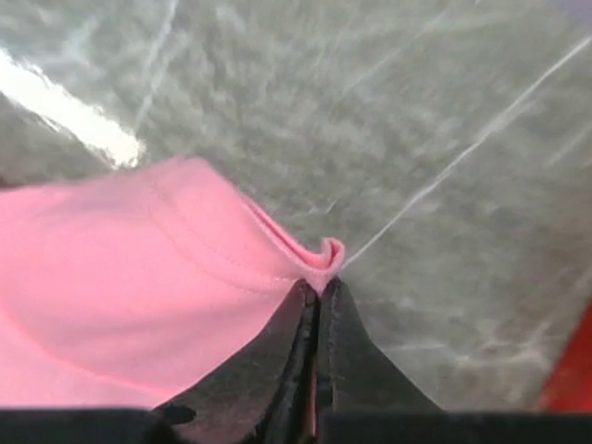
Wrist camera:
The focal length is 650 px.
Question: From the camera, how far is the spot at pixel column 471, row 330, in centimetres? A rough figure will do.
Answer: 39cm

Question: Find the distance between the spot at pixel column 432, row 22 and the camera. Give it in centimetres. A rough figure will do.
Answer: 39cm

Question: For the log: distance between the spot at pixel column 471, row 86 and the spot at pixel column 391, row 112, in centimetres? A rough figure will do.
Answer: 5cm

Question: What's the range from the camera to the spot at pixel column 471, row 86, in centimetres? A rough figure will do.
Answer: 39cm

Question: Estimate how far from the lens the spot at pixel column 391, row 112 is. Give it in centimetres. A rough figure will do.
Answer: 38cm

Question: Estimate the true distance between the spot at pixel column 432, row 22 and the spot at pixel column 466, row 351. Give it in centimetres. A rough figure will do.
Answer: 20cm

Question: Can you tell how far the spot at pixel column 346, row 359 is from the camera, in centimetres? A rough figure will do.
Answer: 10cm

